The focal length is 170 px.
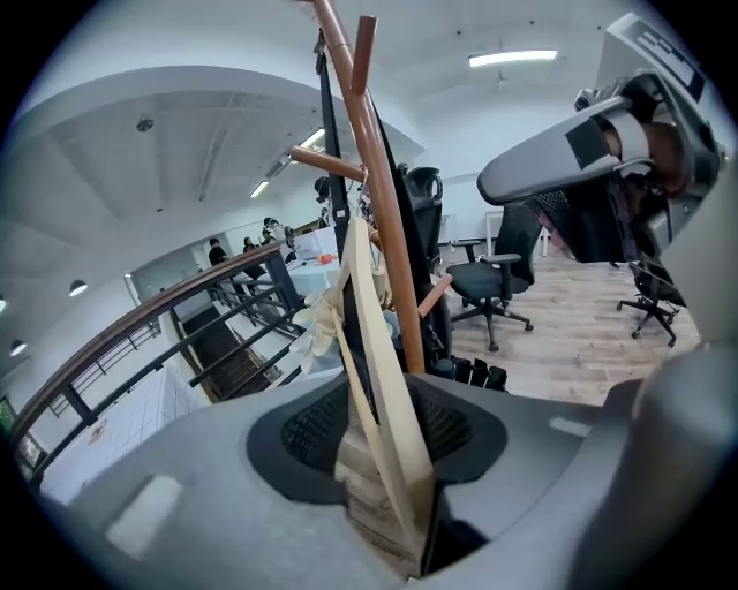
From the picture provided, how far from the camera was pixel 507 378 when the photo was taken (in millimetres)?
823

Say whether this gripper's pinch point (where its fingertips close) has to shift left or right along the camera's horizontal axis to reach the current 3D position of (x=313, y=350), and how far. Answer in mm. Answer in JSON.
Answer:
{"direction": "left", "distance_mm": 121}

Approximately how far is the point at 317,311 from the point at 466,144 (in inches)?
154.24

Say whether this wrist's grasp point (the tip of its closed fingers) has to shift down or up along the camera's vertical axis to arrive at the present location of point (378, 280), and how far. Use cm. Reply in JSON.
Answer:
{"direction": "up", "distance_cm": 7.5}

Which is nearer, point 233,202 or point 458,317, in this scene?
point 458,317

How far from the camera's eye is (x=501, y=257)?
0.822m

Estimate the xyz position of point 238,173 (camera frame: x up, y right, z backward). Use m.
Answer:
(3.080, -3.435, -3.335)

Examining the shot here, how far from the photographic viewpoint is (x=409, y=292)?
236 mm

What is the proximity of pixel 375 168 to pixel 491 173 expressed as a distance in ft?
0.445

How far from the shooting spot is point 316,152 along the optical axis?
0.155 m

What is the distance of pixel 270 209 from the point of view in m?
4.861

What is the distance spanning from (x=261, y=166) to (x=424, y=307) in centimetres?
549.8

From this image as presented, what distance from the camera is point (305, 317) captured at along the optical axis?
0.374 metres

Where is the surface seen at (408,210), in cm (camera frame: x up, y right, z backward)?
(12.6, 5.8, -25.0)

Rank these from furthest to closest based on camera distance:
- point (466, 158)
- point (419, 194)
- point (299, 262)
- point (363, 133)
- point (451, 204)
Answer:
1. point (451, 204)
2. point (466, 158)
3. point (299, 262)
4. point (419, 194)
5. point (363, 133)

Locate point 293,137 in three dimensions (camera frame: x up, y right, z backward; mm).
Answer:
(3306, -1652, -2810)

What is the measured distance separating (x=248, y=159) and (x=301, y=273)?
4.185m

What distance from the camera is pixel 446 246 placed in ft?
11.530

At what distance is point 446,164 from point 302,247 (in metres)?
3.205

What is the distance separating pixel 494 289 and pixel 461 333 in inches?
19.25

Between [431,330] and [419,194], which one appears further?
[419,194]

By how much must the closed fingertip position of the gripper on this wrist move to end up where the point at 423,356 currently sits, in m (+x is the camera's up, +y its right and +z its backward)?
(-0.066, 0.089, -0.192)

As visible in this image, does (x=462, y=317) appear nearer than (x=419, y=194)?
No

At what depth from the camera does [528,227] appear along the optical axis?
86.6 centimetres

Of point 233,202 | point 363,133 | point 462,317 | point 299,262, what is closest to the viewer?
point 363,133

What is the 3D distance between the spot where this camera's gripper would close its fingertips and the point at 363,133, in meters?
0.240

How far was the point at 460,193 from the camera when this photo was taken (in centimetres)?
296.5
